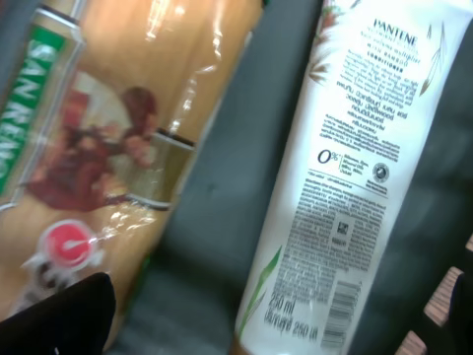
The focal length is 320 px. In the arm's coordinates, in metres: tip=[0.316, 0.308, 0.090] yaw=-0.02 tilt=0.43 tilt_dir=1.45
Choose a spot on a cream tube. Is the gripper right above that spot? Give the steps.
Cream tube: at (388, 40)
Where the gripper would land: (271, 259)
Offset right in the picture ≈ 0.050 m
Offset up in the picture ≈ 0.093 m
Picture right, in the arm's axes = (cos(yaw), sin(yaw)) = (cos(-0.02), sin(-0.02)) = (1.000, -0.020)
Picture up, in the arm's axes = (-sin(yaw), cos(yaw)) = (0.020, 1.000)
Move = offset right × picture right + offset up × picture up = 0.050 × (1.000, -0.020) + 0.093 × (0.020, 1.000) = (0.052, 0.092) m
Target = tip + move = (0.316, 0.308) + (0.052, 0.092) = (0.368, 0.400) m
Length of the move = √(0.052² + 0.092²) = 0.106 m
Lined up (within 0.02 m)? 0.106 ≥ 0.02, so no
